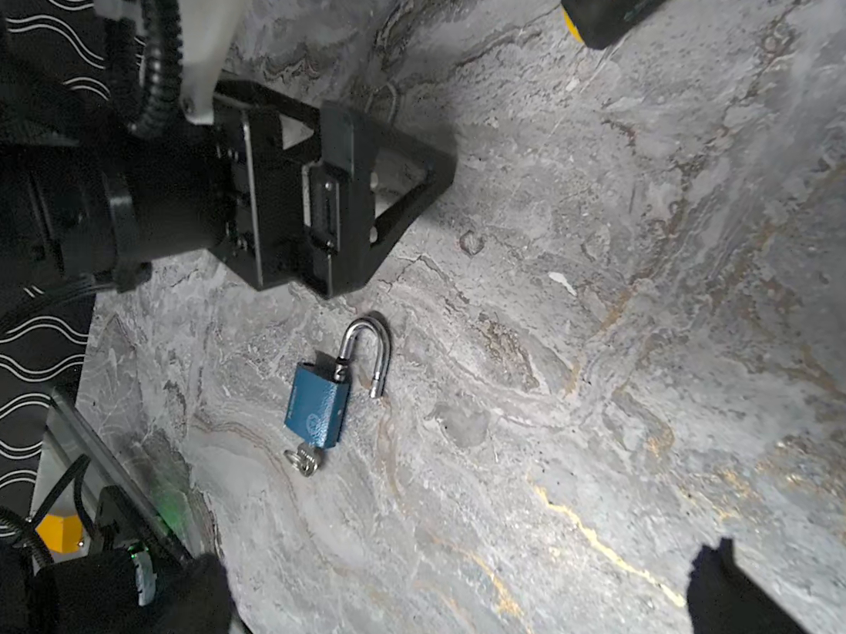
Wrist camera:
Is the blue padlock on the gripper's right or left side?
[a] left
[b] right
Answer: [a] left
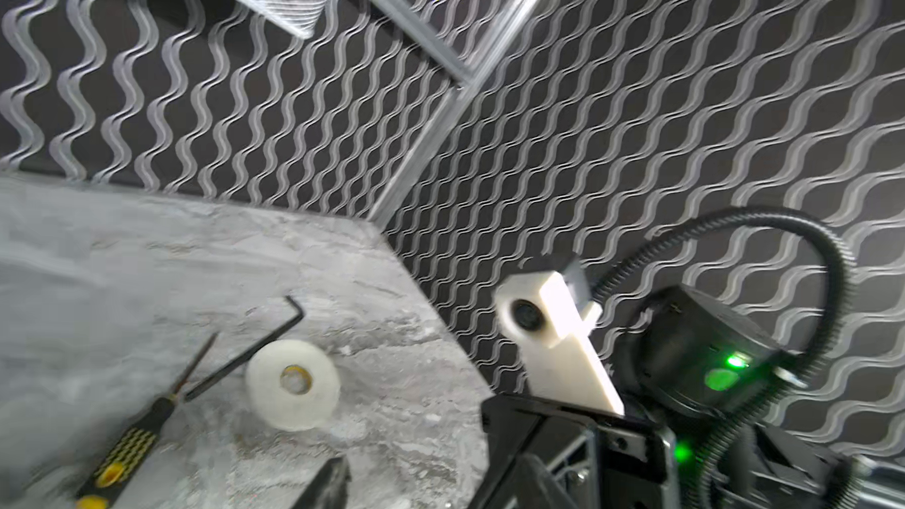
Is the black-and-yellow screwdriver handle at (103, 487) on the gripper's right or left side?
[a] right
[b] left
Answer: [b] left
